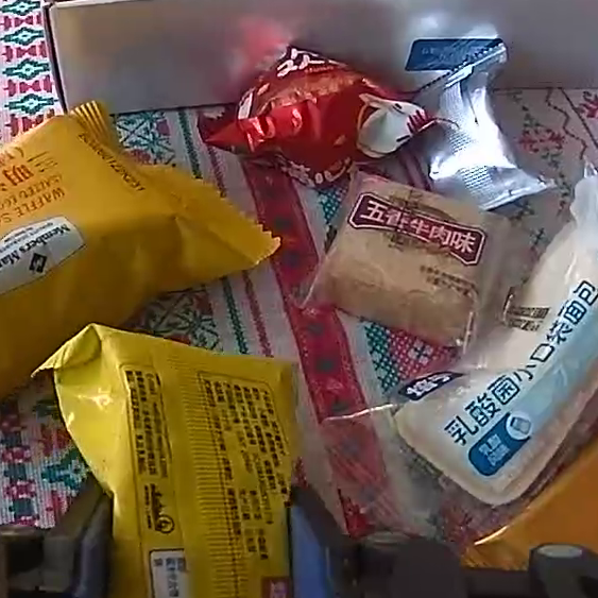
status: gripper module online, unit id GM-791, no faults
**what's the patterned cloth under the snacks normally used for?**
covering a table

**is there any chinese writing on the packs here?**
yes, several of the packs have chinese writing on them.

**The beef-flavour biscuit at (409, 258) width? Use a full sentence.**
The estimated width of the beef-flavour biscuit at (409, 258) is 4.8 centimetres.

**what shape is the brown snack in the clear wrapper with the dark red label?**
roughly square

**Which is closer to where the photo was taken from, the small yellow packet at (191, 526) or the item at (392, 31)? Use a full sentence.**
Looking at the small yellow packet at (191, 526) and the item at (392, 31), the camera sits closer to the small yellow packet.

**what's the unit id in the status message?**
GM-791

